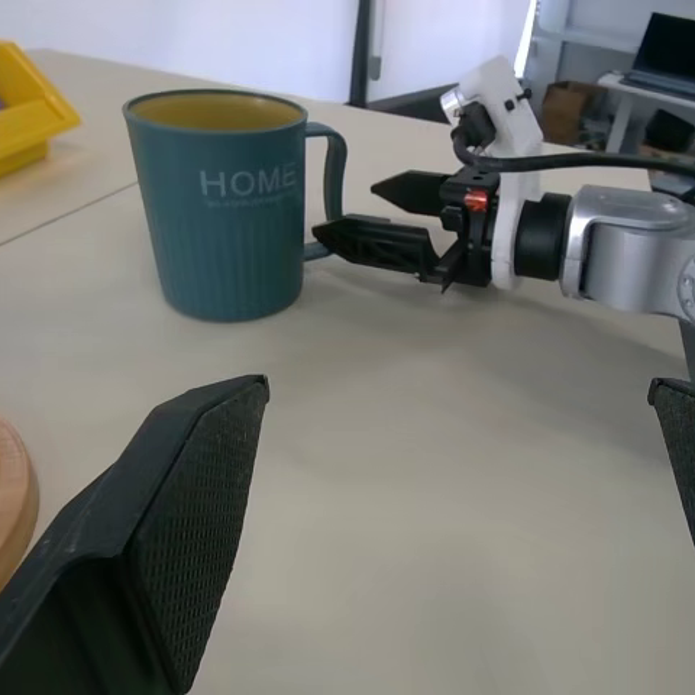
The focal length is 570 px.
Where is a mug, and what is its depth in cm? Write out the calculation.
Position in the image: (228, 196)
Endpoints: (144, 205), (304, 205)
Size in the image = 304 − 144 = 160 px
Real size ≈ 7.6 cm
Distance = focal length × real size / size in the image = 570 × 7.6 / 160 = 27.1 cm
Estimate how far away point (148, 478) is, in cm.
6.5
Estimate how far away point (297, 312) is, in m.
0.321
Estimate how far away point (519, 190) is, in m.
0.296
